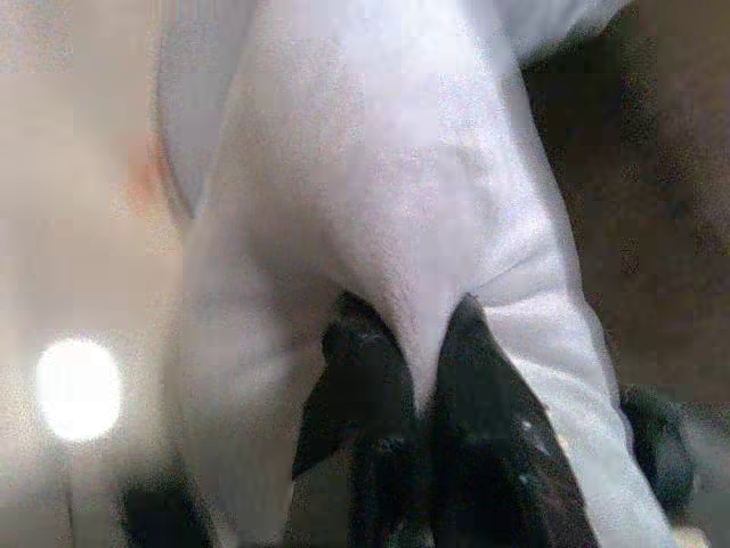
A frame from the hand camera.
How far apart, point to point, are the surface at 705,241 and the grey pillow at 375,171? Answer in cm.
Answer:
About 32.1 centimetres
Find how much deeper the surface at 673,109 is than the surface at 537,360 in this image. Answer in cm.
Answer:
About 19.1 centimetres
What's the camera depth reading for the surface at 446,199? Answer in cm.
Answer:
About 7.7 centimetres
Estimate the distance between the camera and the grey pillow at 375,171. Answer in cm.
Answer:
About 7.3 centimetres
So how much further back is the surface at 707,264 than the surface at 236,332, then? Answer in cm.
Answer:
About 20.3 centimetres
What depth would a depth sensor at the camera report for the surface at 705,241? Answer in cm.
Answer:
About 30.8 centimetres
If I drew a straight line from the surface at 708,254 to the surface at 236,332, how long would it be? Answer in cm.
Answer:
About 32.5 centimetres
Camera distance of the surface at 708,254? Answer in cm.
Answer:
About 30.9 centimetres
